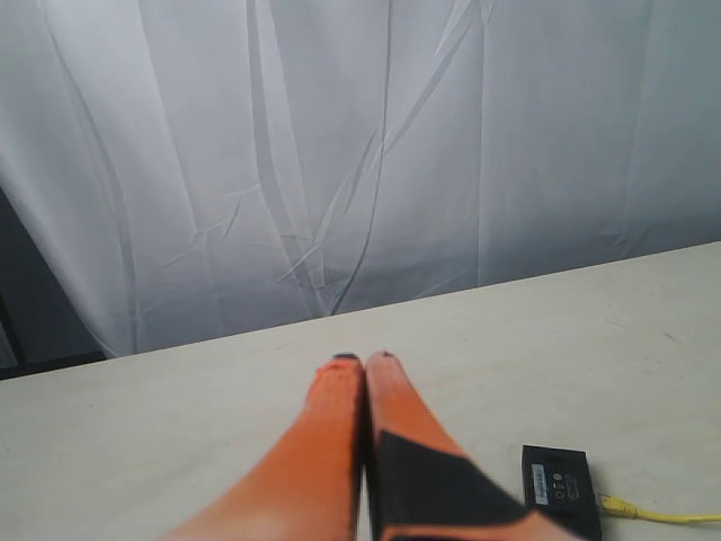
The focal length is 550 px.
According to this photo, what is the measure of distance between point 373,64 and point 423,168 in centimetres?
15.9

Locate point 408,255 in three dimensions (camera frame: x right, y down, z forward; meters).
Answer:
(0.074, 0.015, 0.832)

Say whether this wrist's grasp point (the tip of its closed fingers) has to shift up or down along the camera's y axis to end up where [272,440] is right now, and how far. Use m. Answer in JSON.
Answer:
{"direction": "down", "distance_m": 0.160}

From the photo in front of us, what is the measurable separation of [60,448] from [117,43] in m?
0.429

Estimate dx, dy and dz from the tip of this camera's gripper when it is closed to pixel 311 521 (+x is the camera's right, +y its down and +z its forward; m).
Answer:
(-0.007, -0.001, -0.058)

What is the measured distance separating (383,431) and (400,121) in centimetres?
67.7

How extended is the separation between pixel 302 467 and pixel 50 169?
0.691m

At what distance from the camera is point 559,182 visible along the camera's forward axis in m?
0.830

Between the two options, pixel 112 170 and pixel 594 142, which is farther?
pixel 594 142

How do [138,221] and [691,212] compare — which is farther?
[691,212]

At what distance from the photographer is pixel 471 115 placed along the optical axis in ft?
2.463

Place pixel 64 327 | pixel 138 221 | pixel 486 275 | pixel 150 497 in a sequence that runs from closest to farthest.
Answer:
pixel 150 497 < pixel 138 221 < pixel 486 275 < pixel 64 327

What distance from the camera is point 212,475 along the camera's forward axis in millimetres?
515

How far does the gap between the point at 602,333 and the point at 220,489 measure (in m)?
0.470

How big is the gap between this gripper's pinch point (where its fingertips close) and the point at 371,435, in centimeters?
2.0

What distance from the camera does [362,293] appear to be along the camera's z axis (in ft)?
2.773

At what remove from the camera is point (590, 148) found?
32.07 inches

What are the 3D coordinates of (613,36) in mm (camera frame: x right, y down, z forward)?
(337, -277, 743)

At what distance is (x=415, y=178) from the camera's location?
0.776 m

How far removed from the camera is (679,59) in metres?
0.784

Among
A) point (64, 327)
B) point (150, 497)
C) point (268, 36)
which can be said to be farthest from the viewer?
point (64, 327)

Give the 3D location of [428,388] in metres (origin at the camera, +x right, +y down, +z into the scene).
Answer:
(0.076, 0.155, 0.605)

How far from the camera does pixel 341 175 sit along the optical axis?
0.750 meters

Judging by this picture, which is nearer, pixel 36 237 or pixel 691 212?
pixel 36 237

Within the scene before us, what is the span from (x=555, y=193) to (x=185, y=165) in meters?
0.533

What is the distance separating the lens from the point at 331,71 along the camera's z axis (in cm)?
68.3

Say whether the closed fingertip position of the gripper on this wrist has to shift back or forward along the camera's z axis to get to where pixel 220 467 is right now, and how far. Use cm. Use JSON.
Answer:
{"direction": "forward", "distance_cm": 40.3}
